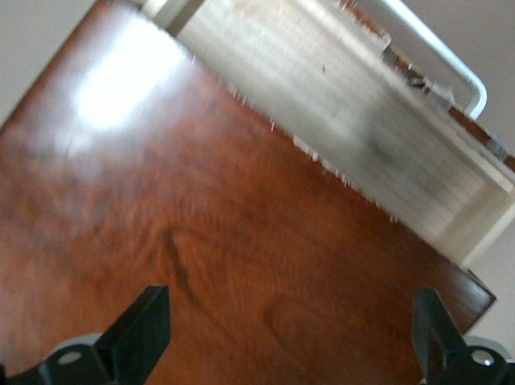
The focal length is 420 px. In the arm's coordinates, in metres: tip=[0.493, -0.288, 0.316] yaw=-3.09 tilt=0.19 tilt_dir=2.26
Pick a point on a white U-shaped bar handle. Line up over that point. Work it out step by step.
White U-shaped bar handle: pixel (480, 93)
Going straight down, the gripper lands at: (282, 194)
Gap right in the picture ≈ 0.247 m
Gap up in the picture ≈ 0.031 m
Picture right, in the arm's axes = (cos(yaw), sin(yaw)) = (cos(-3.09), sin(-3.09)) = (-0.999, -0.052)
Picture up, in the arm's axes = (-sin(yaw), cos(yaw)) = (0.052, -0.999)
Move = gap right × picture right + gap up × picture up = 0.247 × (-0.999, -0.052) + 0.031 × (0.052, -0.999) = (-0.245, -0.044) m
Target = tip + move = (0.493, -0.288) + (-0.245, -0.044) = (0.248, -0.332) m
Length of the move = √((-0.245)² + (-0.044)²) = 0.249 m
Lined up already (within 0.02 m)? 0.249 ≥ 0.02, so no
